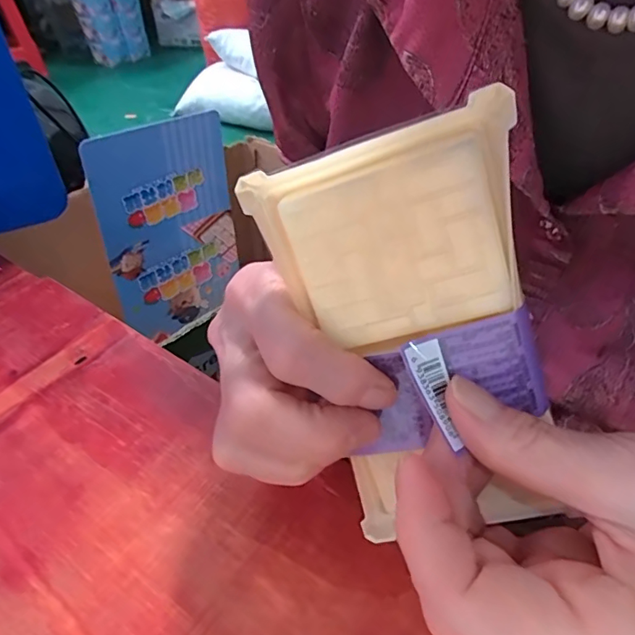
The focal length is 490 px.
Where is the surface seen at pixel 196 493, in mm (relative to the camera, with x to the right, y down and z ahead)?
(-54, 78, 218)

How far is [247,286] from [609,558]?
0.127 meters

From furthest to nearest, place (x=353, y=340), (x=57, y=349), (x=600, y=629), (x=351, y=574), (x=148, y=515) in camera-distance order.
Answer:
(x=57, y=349) → (x=148, y=515) → (x=351, y=574) → (x=353, y=340) → (x=600, y=629)

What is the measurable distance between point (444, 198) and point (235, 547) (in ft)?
0.521

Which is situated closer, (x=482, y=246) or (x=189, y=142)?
(x=482, y=246)

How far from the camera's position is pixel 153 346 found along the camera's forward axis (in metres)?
0.286

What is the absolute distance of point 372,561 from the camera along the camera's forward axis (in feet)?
0.638

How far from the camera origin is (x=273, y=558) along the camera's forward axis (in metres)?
0.198

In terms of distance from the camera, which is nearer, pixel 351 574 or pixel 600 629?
pixel 600 629

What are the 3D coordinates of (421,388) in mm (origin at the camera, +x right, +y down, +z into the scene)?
(32, 22, 150)

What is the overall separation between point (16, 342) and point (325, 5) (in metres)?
0.250

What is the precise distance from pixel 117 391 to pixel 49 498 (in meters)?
0.061

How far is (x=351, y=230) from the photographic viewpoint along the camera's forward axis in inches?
5.73

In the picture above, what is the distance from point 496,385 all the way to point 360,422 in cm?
4.4

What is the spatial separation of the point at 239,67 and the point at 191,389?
8.068ft

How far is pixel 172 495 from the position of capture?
21.8 centimetres

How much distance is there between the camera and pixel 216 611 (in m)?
0.184

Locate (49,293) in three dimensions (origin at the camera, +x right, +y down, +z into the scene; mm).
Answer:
(-177, -16, 324)

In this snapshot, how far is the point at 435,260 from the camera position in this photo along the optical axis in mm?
144

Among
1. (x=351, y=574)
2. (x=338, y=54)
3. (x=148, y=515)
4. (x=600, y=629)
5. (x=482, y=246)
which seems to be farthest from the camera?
(x=338, y=54)

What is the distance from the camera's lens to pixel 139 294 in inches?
19.72

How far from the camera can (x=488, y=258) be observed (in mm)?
141

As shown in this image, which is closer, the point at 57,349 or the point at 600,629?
the point at 600,629
